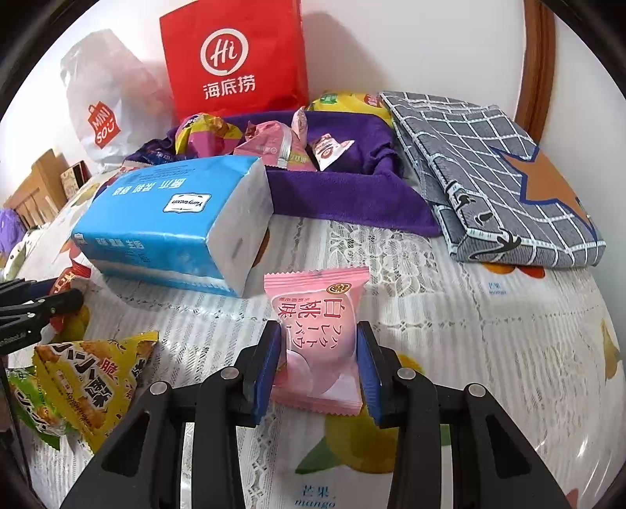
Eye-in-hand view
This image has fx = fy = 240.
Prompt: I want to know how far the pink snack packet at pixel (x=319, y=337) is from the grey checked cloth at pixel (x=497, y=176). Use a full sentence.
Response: As the crow flies, the pink snack packet at pixel (x=319, y=337) to the grey checked cloth at pixel (x=497, y=176) is 266 mm.

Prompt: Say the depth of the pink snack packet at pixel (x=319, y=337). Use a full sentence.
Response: The distance from the camera to the pink snack packet at pixel (x=319, y=337) is 104 mm.

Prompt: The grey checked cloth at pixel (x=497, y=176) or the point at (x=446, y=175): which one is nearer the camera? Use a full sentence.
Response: Of the grey checked cloth at pixel (x=497, y=176) and the point at (x=446, y=175), nearest the camera position is the point at (x=446, y=175).

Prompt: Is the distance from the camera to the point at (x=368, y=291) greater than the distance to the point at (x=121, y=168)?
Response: No.

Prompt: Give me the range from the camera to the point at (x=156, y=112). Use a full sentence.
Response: In this image, the depth of the point at (x=156, y=112) is roughly 302 mm.

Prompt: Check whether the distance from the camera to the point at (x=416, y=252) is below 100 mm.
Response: No.

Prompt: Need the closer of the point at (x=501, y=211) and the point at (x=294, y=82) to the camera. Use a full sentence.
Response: Between the point at (x=501, y=211) and the point at (x=294, y=82), the one that comes first in depth is the point at (x=501, y=211).

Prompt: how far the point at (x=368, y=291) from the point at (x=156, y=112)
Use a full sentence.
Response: The distance separating the point at (x=368, y=291) and the point at (x=156, y=112) is roughly 470 mm.

